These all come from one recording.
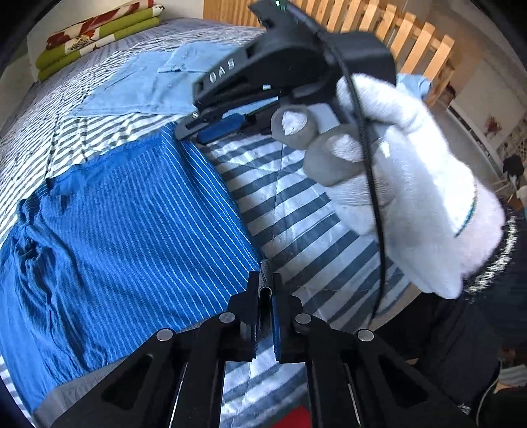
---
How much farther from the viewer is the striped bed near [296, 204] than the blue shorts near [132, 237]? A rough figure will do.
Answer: 3 cm
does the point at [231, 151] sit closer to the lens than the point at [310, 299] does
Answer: no
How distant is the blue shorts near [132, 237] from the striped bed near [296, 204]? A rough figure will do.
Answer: 13 cm
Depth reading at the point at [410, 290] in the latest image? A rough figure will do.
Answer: 14 cm
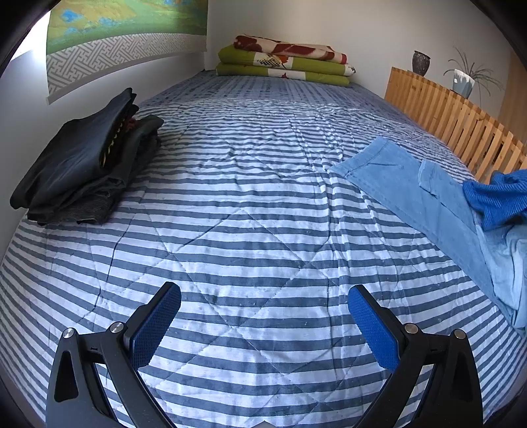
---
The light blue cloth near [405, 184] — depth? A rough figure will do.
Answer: 31 cm
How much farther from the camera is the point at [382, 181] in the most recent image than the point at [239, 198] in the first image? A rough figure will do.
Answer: 15 cm
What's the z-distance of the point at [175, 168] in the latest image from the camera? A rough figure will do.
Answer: 31 cm
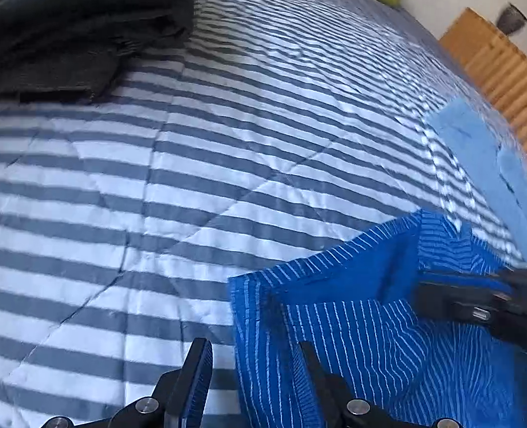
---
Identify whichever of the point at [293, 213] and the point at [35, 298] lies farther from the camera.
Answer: the point at [293, 213]
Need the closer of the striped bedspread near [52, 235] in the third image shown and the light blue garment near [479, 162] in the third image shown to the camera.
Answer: the striped bedspread
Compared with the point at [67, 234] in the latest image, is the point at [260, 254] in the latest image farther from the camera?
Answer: yes
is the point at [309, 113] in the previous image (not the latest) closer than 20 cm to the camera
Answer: no
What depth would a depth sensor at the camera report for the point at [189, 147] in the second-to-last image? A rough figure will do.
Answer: 35 cm
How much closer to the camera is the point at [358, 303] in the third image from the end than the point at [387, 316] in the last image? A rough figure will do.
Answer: 3 cm
